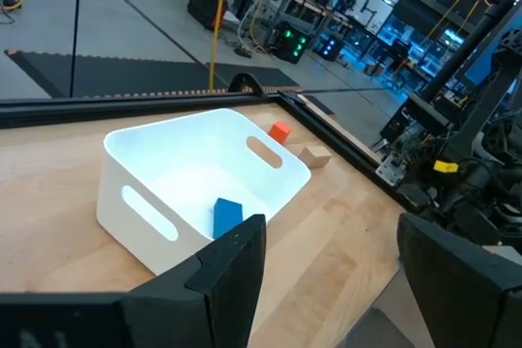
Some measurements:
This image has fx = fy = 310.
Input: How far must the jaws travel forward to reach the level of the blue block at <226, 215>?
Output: About 211 millimeters.
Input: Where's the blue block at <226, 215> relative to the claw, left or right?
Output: Left.
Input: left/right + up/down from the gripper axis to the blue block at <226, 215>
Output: 91 millimeters left and 101 millimeters down.
